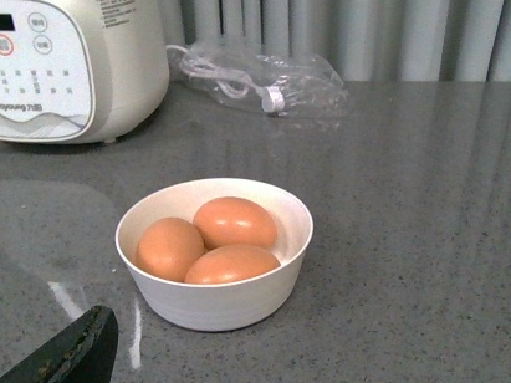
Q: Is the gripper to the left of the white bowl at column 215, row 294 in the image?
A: no
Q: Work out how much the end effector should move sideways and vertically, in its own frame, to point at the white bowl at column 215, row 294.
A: The sideways and vertical offset from the gripper's axis to the white bowl at column 215, row 294 is 3.5 centimeters left and 9.6 centimeters down.
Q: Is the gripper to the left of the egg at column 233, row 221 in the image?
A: no
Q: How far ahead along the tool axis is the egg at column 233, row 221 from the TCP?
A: Along where the gripper points, the separation between its tips and the egg at column 233, row 221 is 19.5 centimeters.
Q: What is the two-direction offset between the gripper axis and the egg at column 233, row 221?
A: To center the egg at column 233, row 221 on the tool axis, the gripper moves 3.1 centimeters left and 9.7 centimeters down.
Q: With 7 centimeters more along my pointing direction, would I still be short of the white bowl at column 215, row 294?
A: yes
